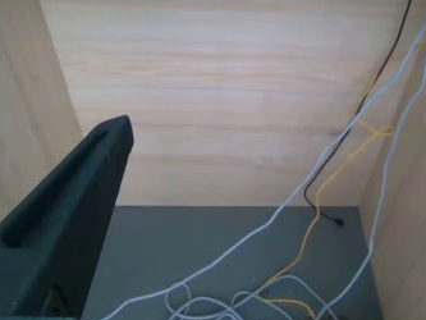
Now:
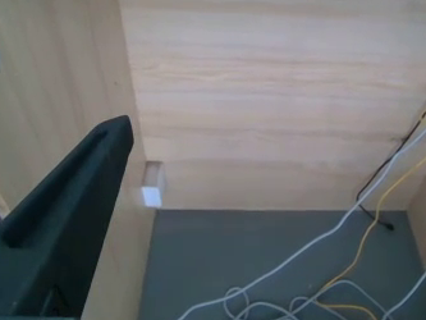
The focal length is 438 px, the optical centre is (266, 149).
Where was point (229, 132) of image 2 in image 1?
[167, 127]
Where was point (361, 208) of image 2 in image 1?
[309, 203]
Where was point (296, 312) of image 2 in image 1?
[236, 307]
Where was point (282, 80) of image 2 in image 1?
[212, 74]
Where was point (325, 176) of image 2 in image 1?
[271, 171]
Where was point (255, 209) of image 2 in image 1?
[205, 204]
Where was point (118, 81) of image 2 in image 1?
[37, 74]
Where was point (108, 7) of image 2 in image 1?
[20, 0]
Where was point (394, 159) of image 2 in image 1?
[337, 154]
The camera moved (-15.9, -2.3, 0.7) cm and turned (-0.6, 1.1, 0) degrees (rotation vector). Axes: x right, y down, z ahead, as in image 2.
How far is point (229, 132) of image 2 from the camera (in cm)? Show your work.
In image 1: (167, 127)
Lens distortion: small
Corrected for the turn = (167, 127) rotated by (0.6, -1.1, 0) degrees = (158, 122)
Parallax in x = 158 − 229 = -71 px
Pixels from centre = 158 − 266 = -108 px
Depth = (focal length × move right − pixels from centre × move ahead) / parallax = (438 × (-15.9) − (-108) × 0.7) / (-71) = (-6964.2 − (-75.6)) / (-71) = -6888.6 / (-71) = 97.0 cm
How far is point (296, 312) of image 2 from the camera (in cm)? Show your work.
In image 1: (236, 307)
Lens distortion: small
Corrected for the turn = (236, 307) rotated by (0.6, -1.1, 0) degrees = (228, 302)
Parallax in x = 228 − 296 = -68 px
Pixels from centre = 228 − 266 = -38 px
Depth = (focal length × move right − pixels from centre × move ahead) / parallax = (438 × (-15.9) − (-38) × 0.7) / (-68) = (-6964.2 − (-26.6)) / (-68) = -6937.6 / (-68) = 102.0 cm
